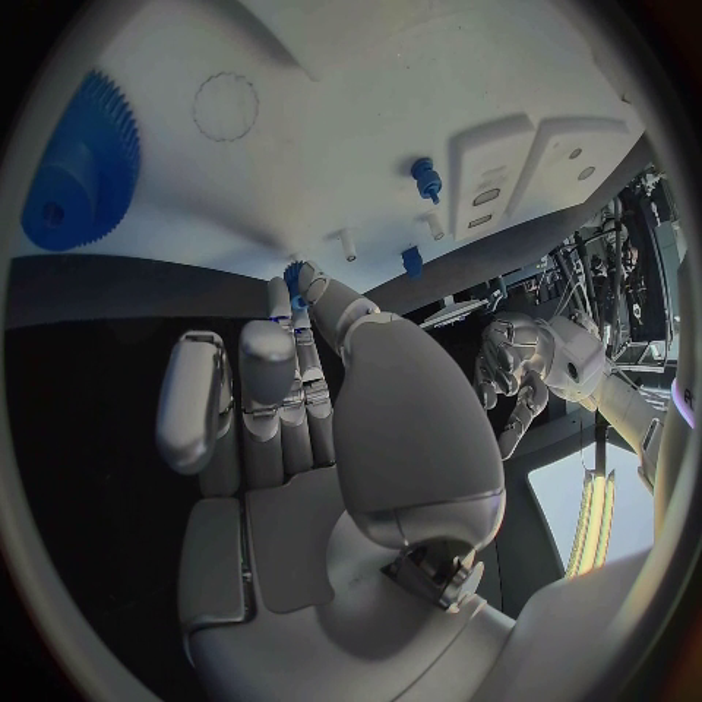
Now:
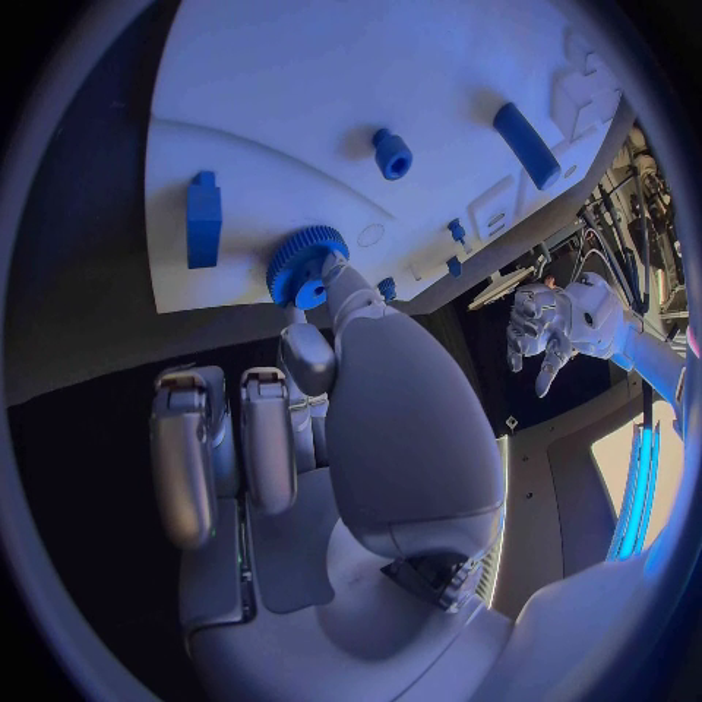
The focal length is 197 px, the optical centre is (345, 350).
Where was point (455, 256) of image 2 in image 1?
[415, 247]
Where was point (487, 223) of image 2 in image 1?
[474, 195]
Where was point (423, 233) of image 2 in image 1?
[363, 159]
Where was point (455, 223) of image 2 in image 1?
[426, 164]
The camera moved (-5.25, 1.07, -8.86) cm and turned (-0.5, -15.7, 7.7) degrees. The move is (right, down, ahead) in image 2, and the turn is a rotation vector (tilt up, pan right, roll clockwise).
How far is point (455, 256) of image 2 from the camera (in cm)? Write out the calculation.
Same point in image 1: (415, 247)
Lens distortion: too large to triangulate
Depth ≈ 24.6 cm
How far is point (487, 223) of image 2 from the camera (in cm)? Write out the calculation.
Same point in image 1: (474, 195)
Lens distortion: too large to triangulate
Depth ≈ 16.6 cm
